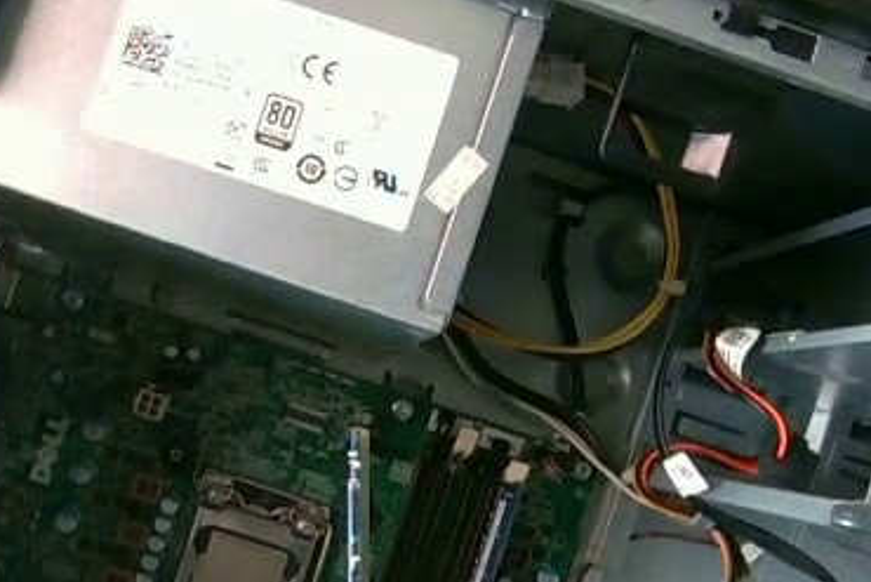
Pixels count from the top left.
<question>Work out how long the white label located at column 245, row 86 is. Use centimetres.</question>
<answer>approximately 7.8 centimetres</answer>
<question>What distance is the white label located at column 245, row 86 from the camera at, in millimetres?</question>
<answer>approximately 214 millimetres</answer>
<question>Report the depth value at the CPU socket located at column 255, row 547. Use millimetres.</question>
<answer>approximately 350 millimetres</answer>
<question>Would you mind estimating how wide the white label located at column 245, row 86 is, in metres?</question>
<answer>approximately 0.042 metres</answer>
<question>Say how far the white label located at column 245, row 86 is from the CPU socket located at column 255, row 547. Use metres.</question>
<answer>approximately 0.186 metres</answer>
